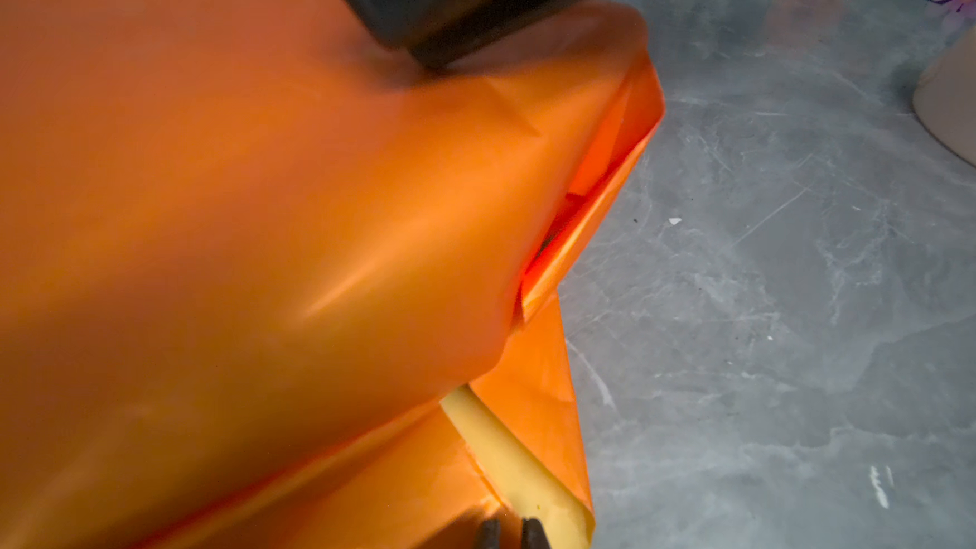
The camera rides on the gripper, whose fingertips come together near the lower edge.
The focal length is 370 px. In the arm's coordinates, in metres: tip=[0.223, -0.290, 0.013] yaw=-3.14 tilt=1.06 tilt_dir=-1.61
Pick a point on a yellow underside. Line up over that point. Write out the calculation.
Yellow underside: at (509, 453)
Where the gripper would land: (511, 546)
Error right in the image: about -0.001 m
Error up in the image: about 0.020 m
Image right, in the arm's axes = (cos(yaw), sin(yaw)) = (cos(-3.14), sin(-3.14)) = (-1.000, -0.002)
Image up, in the arm's axes = (-sin(yaw), cos(yaw)) = (0.002, -1.000)
Move = error right * image right + error up * image up = -0.001 * (-1.000, -0.002) + 0.020 * (0.002, -1.000) = (0.001, -0.020) m
Goal = tip + move = (0.223, -0.290) + (0.001, -0.020) = (0.224, -0.310) m
Distance to move = sqrt(0.001^2 + (-0.020)^2) = 0.02002 m
Lined up before the move (within 0.02 m)? 0.02002 >= 0.02, so no
